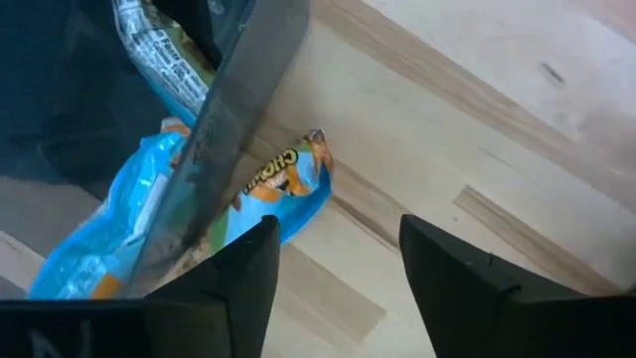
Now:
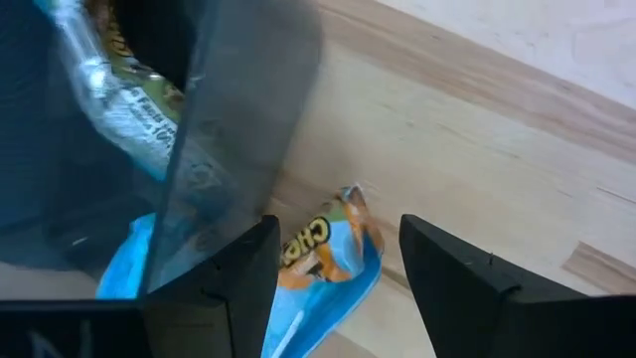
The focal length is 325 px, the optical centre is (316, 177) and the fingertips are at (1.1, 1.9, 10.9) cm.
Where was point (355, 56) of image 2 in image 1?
[329, 32]
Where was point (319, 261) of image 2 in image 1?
[287, 178]
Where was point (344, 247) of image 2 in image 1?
[306, 169]
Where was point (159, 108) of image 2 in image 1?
[177, 50]
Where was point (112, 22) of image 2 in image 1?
out of view
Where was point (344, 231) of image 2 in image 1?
[307, 159]
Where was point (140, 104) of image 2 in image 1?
[163, 44]
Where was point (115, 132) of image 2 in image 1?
[141, 62]
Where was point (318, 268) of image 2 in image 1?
[285, 184]
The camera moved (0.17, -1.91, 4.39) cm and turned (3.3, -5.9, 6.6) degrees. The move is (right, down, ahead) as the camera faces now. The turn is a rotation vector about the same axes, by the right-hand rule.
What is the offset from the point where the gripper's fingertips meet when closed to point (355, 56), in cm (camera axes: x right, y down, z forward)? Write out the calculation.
Same point in image 1: (329, 32)
Lens distortion: small
With the camera's turn undone = (329, 32) rotated by (-3.3, 5.9, -6.6) degrees = (347, 51)
Disparity in x = 347 - 355 = -8 px, too small to triangulate
Estimated depth ≈ 12.0 cm
Right of the camera = (x - centre x) · depth / focal length = (355 - 316) · 12.0 / 325 = 1.4 cm
Down from the camera = (y - centre y) · depth / focal length = (56 - 177) · 12.0 / 325 = -4.5 cm
From the fingertips = (right, down, depth) - fingertips = (1.4, -4.5, 12.0) - (1.1, 1.9, 10.9) = (0.3, -6.4, 1.1) cm
Would the fingertips close on that exact spot? no
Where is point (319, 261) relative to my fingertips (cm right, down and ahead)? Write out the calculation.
Same point in image 1: (287, 178)
Lens distortion: small
With the camera's turn undone = (287, 178) rotated by (-3.3, 5.9, -6.6) degrees = (322, 198)
Disparity in y = 198 - 261 = -63 px
Pixels from centre = 198 - 177 = 21 px
Depth = (focal length · move down - pixels from centre · move ahead) / disparity = (325 · (-1.91) - 21 · 4.39) / (-63) = (-620.75 - 92.19) / (-63) = -712.94 / (-63) = 11.3 cm
Right of the camera = (x - centre x) · depth / focal length = (319 - 316) · 11.3 / 325 = 0.1 cm
Down from the camera = (y - centre y) · depth / focal length = (261 - 177) · 11.3 / 325 = 2.9 cm
From the fingertips = (right, down, depth) - fingertips = (0.1, 2.9, 11.3) - (1.1, 1.9, 10.9) = (-1.0, 1.0, 0.4) cm
Would the fingertips close on that exact spot? maybe
